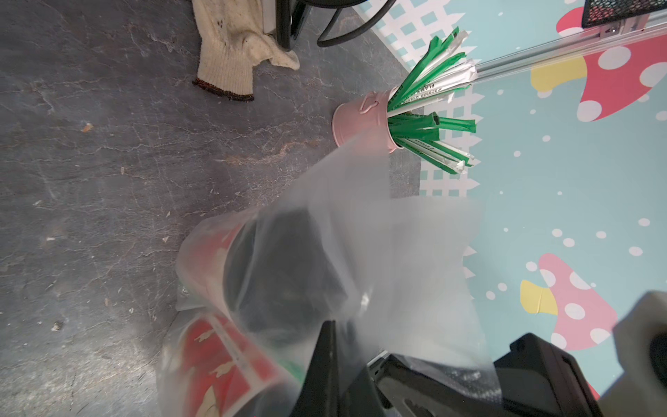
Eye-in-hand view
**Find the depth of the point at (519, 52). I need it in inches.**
23.5

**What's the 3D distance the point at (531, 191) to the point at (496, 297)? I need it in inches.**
10.7

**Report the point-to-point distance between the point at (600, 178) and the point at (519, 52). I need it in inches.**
13.4

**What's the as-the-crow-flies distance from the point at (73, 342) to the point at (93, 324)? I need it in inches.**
0.6

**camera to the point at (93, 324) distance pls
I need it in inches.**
8.1

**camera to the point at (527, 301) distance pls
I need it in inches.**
22.5

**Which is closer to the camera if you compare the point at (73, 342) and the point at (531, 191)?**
point at (73, 342)

